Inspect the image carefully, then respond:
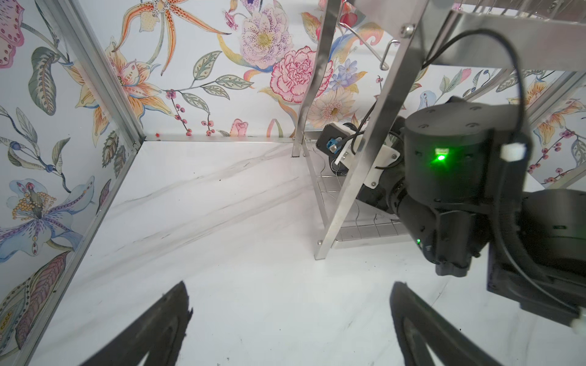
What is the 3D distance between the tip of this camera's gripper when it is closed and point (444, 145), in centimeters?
13.3

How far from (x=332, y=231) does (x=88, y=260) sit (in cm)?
41.5

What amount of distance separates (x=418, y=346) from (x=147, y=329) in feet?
0.325

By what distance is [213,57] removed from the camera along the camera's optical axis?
470 millimetres

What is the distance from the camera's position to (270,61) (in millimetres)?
491

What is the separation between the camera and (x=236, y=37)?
45.1 cm

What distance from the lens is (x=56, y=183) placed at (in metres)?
0.368

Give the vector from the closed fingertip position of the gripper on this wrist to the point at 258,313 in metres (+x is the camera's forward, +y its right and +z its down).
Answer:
(0.234, -0.050, 0.151)

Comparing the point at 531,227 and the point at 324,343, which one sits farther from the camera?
the point at 324,343

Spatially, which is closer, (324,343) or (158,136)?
(324,343)

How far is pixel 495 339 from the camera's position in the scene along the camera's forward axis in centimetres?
33.9

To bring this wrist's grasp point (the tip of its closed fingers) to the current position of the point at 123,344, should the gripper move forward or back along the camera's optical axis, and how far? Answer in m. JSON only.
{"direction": "back", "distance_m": 0.032}

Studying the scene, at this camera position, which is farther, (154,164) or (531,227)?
(154,164)

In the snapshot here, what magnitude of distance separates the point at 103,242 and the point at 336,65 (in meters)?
0.607

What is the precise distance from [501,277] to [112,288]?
0.485 m

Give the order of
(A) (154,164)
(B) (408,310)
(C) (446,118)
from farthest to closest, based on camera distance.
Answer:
(A) (154,164) > (C) (446,118) > (B) (408,310)

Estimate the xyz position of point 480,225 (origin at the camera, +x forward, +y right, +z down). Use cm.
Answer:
(16.2, 15.0, 3.5)

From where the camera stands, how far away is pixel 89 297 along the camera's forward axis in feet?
1.041

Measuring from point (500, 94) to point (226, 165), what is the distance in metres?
0.834

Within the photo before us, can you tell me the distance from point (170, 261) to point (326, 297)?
27.9 centimetres

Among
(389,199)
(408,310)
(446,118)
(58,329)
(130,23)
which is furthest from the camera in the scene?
(130,23)

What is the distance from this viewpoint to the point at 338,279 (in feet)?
1.227

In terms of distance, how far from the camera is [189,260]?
14.48 inches

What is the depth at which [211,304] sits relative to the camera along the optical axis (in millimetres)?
330

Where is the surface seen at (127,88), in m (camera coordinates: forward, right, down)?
(0.493, -0.391, -0.200)

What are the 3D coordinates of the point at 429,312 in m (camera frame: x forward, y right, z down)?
(0.073, 0.050, 0.045)

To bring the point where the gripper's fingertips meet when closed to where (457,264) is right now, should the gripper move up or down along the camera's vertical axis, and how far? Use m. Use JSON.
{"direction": "down", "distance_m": 0.021}
